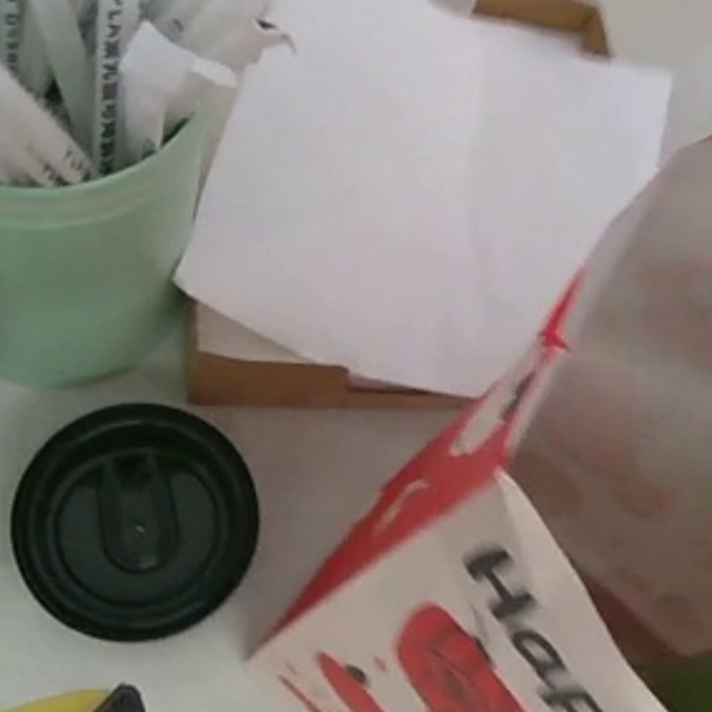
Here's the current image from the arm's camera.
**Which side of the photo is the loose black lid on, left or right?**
left

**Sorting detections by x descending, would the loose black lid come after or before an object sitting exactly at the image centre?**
after

